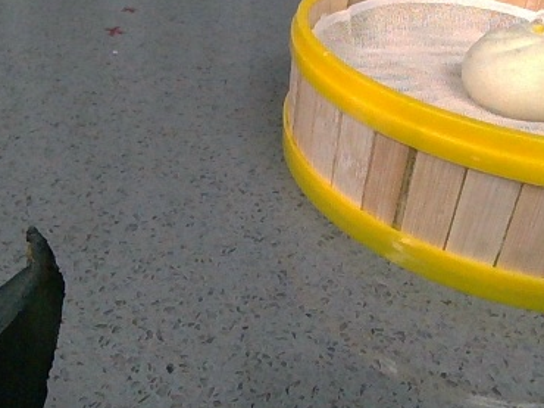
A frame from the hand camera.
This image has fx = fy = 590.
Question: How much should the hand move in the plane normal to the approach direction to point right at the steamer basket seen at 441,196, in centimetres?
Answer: Right: 6 cm, down: 5 cm.

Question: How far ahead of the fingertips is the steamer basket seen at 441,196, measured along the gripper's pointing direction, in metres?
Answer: Around 0.09 m.

